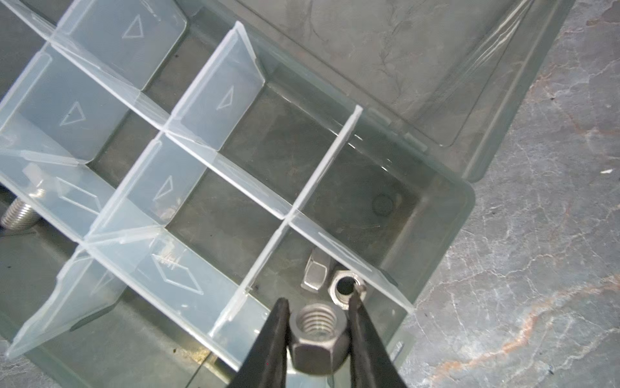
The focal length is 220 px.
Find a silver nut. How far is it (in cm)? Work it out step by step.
Pixel: (319, 264)
Edge pixels: (306, 266), (328, 275)
Apparent size = sqrt((328 - 306)^2 + (275 - 266)^2) = 24 px
Real size ≈ 1.7 cm
Distance = focal length * real size / apparent size = 220 * 1.7 / 24 = 15.6 cm
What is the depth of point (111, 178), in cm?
16.4
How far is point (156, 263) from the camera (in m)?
0.125
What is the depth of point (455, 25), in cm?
17.0
